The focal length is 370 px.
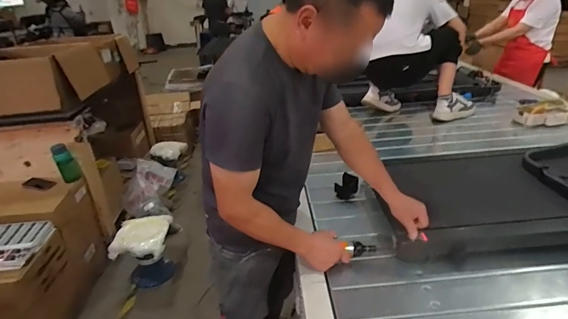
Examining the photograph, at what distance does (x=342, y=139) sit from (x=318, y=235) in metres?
0.28

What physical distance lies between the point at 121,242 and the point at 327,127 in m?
1.38

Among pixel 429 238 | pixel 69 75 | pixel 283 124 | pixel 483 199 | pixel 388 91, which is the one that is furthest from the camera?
pixel 388 91

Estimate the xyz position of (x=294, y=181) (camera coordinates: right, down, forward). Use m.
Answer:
(0.029, 0.061, 1.000)

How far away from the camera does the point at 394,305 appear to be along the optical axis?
870 millimetres

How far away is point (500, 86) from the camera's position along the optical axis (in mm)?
2423

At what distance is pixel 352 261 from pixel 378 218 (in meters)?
0.26

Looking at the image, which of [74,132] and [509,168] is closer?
[509,168]

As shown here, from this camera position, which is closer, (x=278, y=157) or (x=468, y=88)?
(x=278, y=157)

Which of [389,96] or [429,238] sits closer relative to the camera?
[429,238]

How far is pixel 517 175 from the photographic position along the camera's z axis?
120.1 cm

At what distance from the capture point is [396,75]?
215.5 centimetres

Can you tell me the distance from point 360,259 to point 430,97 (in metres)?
1.71

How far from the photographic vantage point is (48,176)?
6.612 feet

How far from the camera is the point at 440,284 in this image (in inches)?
35.40

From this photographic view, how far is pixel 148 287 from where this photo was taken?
6.610 ft

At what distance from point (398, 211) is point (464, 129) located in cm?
133.9

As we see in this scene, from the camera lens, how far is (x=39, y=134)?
1.97m

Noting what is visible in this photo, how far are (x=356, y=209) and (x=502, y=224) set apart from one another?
441mm

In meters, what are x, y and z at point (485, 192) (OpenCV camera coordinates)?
(0.633, 0.105, 1.150)

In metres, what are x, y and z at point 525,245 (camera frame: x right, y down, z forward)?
(0.642, 0.227, 0.971)

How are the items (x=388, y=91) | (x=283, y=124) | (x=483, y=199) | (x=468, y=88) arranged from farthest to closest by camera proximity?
(x=468, y=88) → (x=388, y=91) → (x=483, y=199) → (x=283, y=124)

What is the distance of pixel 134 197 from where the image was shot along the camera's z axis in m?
2.52
